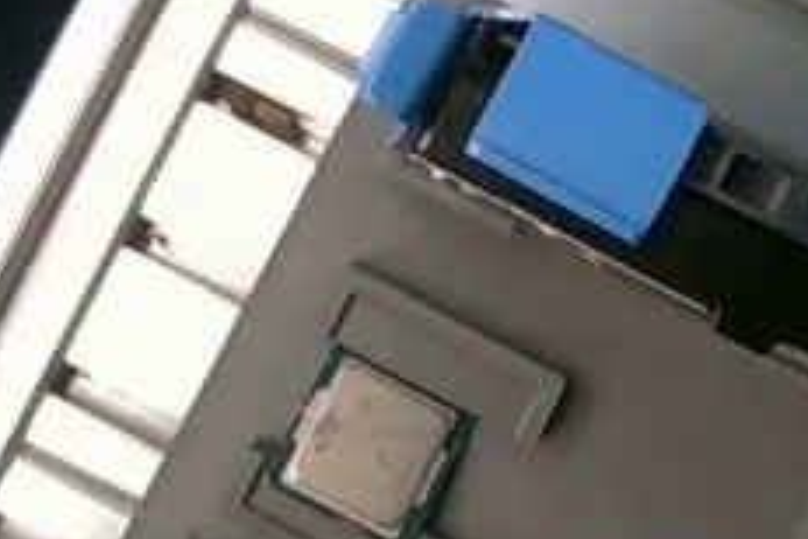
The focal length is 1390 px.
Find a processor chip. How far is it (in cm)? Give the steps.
Pixel: (372, 446)
Opposite edges: (301, 412), (441, 485)
Size in pixels = √((441 - 301)² + (485 - 412)²) = 158 px
Real size ≈ 3.7 cm
Depth = focal length × real size / size in pixels = 1390 × 3.7 / 158 = 32.6 cm
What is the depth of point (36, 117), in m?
0.34
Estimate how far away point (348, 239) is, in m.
0.33
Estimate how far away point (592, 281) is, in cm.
33.1
